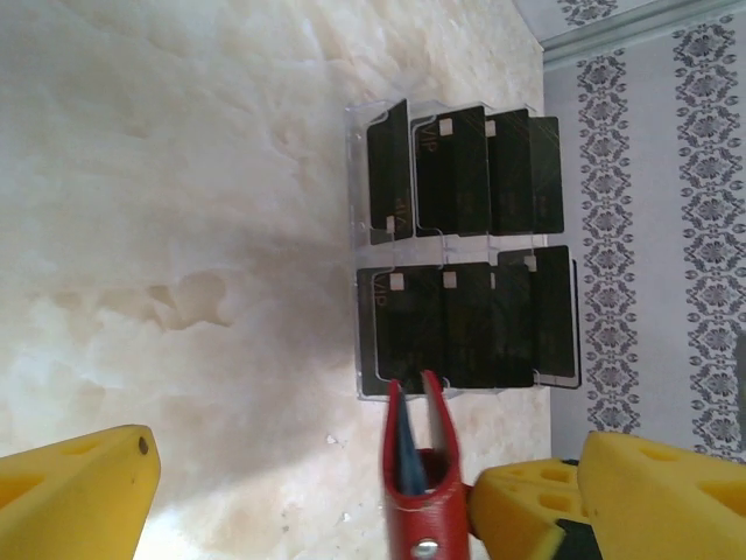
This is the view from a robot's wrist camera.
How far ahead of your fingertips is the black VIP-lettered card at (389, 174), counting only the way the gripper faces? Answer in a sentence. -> Only counting the approach direction, the black VIP-lettered card at (389, 174) is forward of the fingertip plane by 0.227 m.
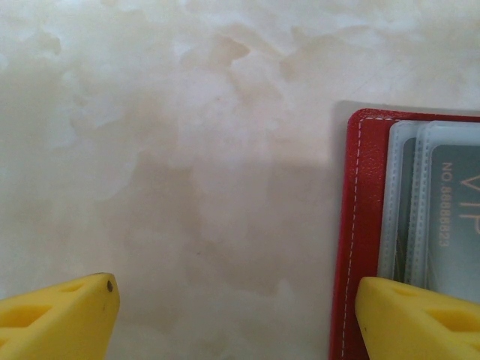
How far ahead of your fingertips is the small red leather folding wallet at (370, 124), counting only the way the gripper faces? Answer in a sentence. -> Only counting the approach direction, the small red leather folding wallet at (370, 124) is forward of the fingertip plane by 0.024 m.
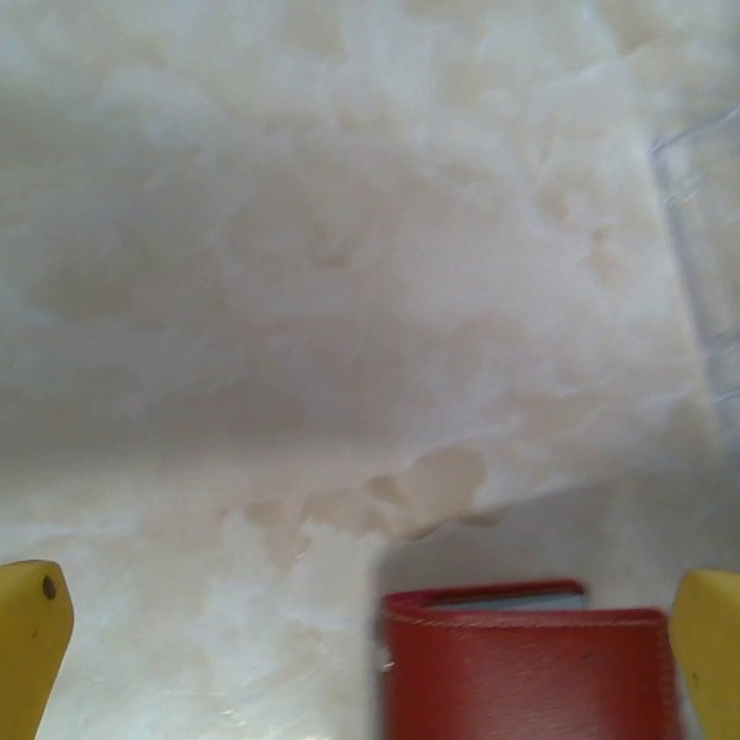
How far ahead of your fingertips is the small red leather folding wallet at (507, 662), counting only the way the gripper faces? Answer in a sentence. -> Only counting the approach direction, the small red leather folding wallet at (507, 662) is forward of the fingertip plane by 0.035 m.
